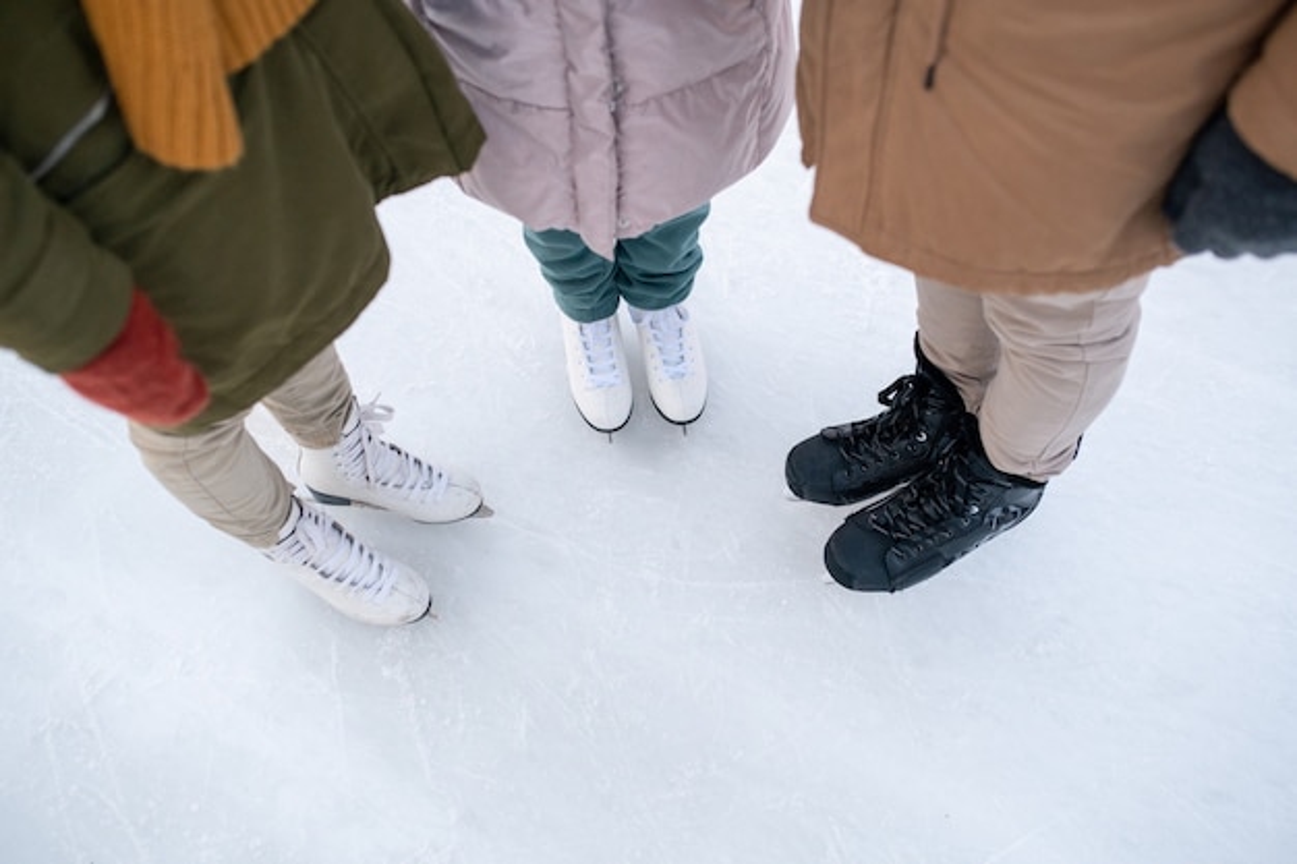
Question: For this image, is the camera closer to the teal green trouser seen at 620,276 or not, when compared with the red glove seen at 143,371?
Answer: No.

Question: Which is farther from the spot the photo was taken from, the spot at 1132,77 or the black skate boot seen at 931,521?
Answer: The black skate boot seen at 931,521.

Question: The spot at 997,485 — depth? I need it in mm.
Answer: 1510 millimetres.

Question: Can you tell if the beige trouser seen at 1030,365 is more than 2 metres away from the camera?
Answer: No.

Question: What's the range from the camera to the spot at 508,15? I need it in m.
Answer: 1.180 metres.

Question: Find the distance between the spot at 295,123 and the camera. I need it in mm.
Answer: 1067 millimetres.

